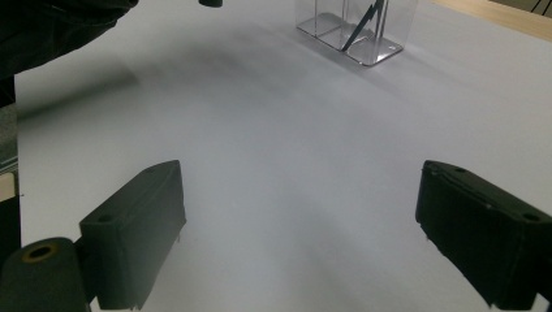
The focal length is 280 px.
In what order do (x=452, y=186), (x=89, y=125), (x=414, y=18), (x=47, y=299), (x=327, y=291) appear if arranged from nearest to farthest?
(x=47, y=299), (x=452, y=186), (x=327, y=291), (x=89, y=125), (x=414, y=18)

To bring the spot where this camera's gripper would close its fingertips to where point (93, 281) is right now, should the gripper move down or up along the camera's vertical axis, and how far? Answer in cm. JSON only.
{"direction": "down", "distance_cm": 2.2}

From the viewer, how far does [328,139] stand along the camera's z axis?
0.232 m

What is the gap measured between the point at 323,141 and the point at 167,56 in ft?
0.744

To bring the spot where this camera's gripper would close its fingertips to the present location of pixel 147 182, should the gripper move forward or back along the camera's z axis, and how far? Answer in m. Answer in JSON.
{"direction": "back", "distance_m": 0.034}

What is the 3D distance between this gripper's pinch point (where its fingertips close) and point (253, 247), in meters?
0.088

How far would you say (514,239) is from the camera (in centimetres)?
6.1

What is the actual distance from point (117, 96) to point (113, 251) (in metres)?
0.281

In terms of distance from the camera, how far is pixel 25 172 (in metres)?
0.238

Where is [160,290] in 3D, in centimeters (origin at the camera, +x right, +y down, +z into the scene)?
(-6.8, 8.0, 16.7)

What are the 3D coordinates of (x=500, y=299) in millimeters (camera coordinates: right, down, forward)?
(52, 34, 65)

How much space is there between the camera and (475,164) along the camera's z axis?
0.670 ft

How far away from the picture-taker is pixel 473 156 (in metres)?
0.209

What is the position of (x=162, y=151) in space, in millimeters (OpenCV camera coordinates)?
(-97, -3, 240)

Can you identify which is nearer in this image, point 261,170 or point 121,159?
point 261,170

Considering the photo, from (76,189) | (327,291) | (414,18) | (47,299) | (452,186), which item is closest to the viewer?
(47,299)

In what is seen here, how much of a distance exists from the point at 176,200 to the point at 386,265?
134 millimetres

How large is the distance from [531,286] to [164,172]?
3.77 inches

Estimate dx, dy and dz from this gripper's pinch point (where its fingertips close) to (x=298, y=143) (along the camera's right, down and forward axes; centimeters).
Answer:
(1.0, -1.6, 12.0)

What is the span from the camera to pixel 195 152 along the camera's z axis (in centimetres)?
23.5

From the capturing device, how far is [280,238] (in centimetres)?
18.2

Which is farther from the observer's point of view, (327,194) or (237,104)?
(237,104)

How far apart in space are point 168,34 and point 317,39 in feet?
0.646

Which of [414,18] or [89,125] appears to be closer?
[89,125]

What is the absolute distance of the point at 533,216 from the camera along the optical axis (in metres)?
0.062

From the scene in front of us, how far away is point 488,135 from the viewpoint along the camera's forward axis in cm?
22.0

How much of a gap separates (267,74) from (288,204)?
0.156 meters
